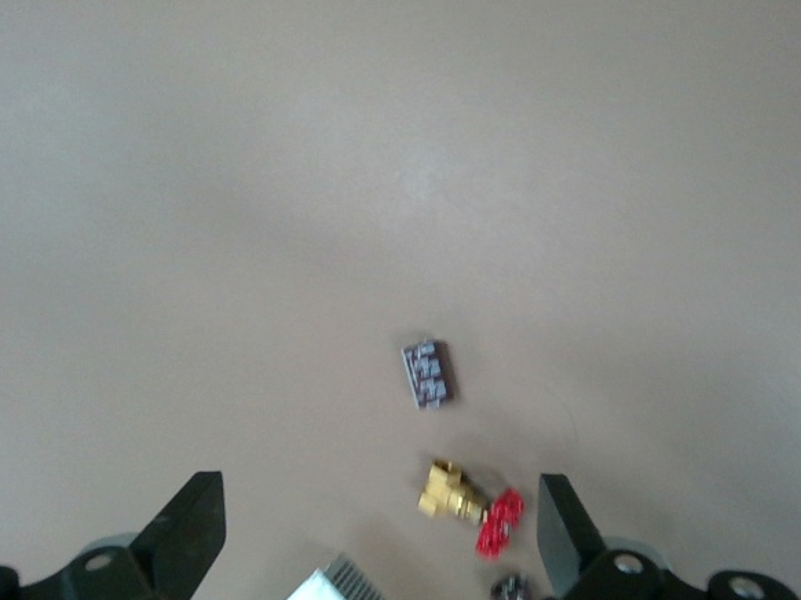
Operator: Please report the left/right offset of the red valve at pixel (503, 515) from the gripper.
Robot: About 7.1 cm to the right.
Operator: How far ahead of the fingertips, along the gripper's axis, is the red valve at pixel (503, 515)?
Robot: About 19.4 cm.
